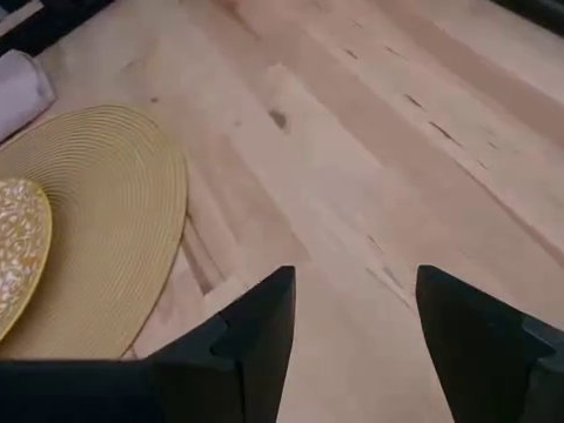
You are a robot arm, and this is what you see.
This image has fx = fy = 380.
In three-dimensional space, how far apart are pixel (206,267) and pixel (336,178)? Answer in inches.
5.1 inches
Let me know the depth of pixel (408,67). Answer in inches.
13.2 inches
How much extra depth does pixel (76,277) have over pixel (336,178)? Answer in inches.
2.1 inches
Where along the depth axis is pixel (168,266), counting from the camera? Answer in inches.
13.0 inches
